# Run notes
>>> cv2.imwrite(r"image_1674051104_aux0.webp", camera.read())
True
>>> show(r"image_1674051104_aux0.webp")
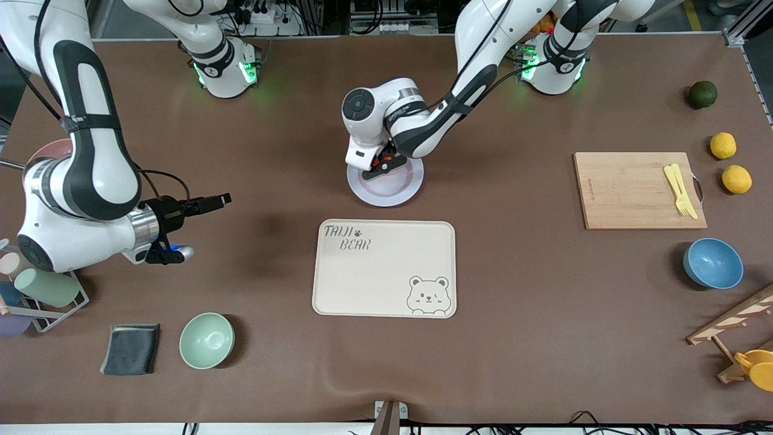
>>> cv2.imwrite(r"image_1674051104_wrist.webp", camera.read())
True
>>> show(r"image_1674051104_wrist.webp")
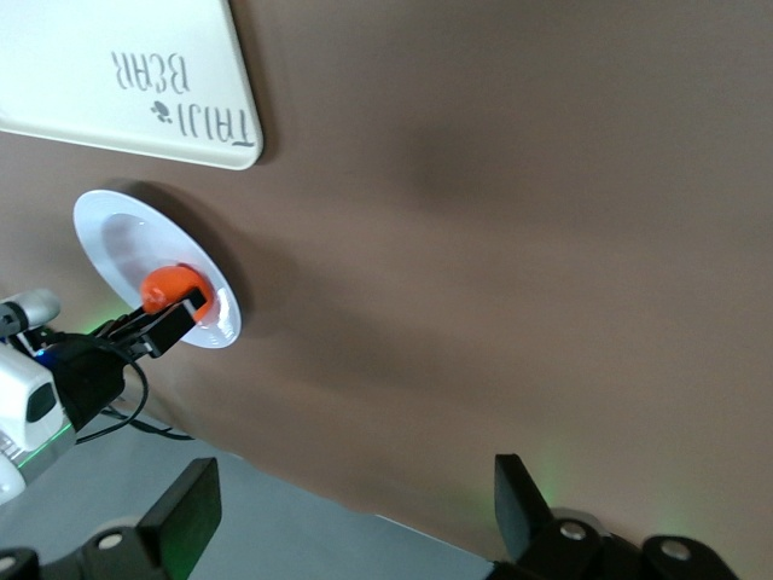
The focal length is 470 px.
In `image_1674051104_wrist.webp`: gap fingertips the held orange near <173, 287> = 407 millimeters
